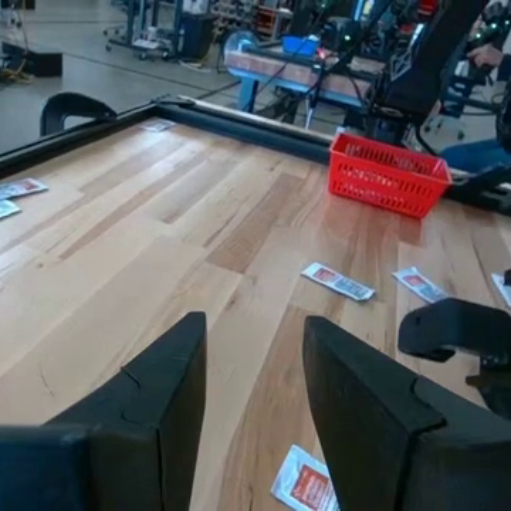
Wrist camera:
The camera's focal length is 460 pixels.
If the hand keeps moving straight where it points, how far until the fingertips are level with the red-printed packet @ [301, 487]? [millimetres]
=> 88mm.
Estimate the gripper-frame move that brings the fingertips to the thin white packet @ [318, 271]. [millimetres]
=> 79mm right, then 101mm down, then 305mm forward.
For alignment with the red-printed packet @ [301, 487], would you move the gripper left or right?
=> Right.
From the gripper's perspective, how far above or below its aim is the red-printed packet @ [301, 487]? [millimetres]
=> 138mm down.
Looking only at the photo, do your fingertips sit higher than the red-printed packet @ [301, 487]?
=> Yes.
